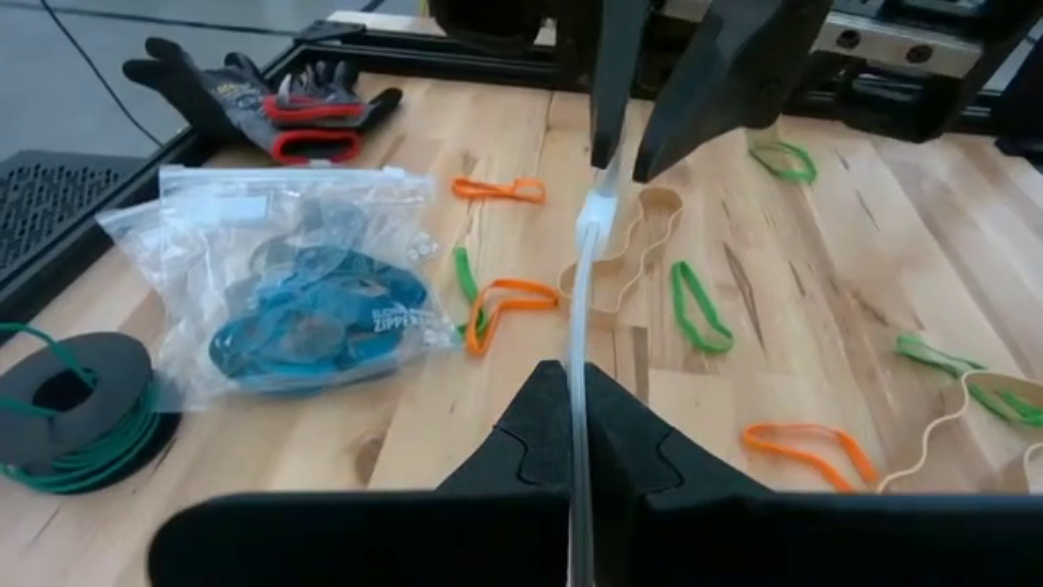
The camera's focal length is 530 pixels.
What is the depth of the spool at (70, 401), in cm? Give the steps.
Actual span: about 7.1 cm
Edges: (43, 349), (114, 484)
Span in the image = sqrt((114 - 43)^2 + (484 - 349)^2) = 153 px
Depth = focal length * actual span / span in the image = 530 * 7.1 / 153 = 24.6 cm
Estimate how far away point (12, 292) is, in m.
0.298
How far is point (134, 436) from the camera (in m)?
0.243
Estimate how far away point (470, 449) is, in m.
0.263
